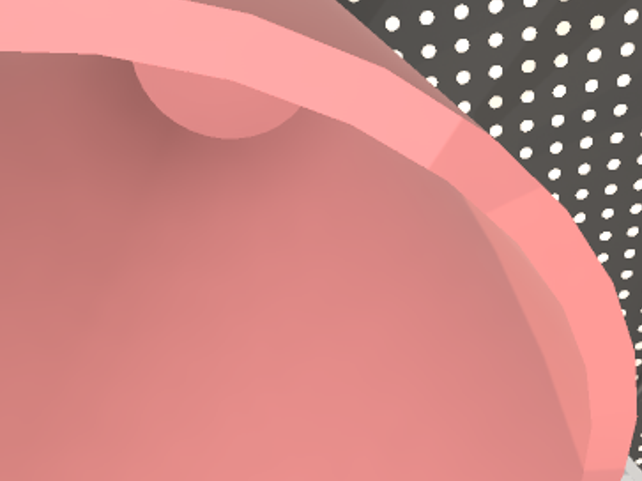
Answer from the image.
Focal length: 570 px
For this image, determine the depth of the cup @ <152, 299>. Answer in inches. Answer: 3.9 in or so.
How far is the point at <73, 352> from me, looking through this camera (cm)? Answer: That's 8.4 cm.
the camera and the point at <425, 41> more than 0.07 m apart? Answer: yes
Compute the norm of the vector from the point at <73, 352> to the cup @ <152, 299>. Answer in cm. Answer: About 1.7 cm apart.
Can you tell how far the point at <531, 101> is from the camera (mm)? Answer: 147 mm, roughly.
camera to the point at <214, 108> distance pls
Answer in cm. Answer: 13.7 cm, roughly.
